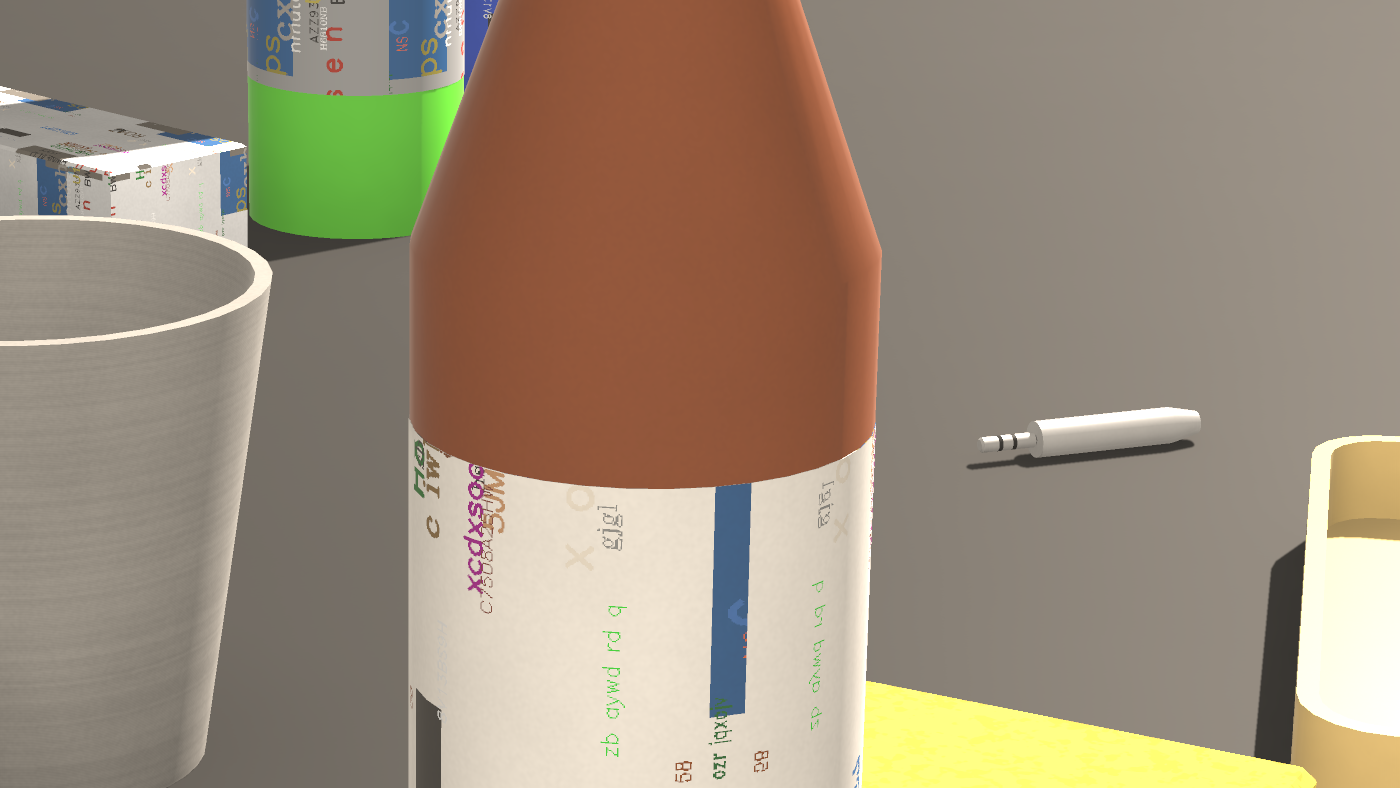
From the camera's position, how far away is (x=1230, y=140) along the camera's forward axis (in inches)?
45.27

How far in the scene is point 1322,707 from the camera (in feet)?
2.099

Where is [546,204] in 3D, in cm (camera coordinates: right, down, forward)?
(-1.8, -2.3, 44.4)

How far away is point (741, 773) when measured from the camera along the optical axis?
0.461 metres

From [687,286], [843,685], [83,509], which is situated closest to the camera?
[687,286]

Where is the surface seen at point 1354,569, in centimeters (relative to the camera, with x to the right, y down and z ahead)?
(13.5, 3.6, 76.1)

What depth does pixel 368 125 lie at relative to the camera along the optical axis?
1.000 meters

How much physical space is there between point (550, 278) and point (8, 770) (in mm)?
225

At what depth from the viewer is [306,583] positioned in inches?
29.40

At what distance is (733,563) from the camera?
452 mm

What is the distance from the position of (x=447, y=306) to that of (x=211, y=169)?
509mm

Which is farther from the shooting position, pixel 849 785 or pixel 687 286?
pixel 849 785

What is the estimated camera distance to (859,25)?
131.1 centimetres

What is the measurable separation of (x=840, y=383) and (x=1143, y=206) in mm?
621

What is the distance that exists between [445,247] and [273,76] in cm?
56.1

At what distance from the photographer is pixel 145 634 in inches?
24.70

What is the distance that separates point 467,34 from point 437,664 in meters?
0.614

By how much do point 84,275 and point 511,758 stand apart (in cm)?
24.0

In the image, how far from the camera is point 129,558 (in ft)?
2.030

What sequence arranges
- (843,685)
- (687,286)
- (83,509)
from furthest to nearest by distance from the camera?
(83,509) > (843,685) > (687,286)

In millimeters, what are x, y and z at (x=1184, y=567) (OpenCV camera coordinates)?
(101, 36, 768)

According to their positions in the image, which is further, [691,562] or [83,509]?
[83,509]
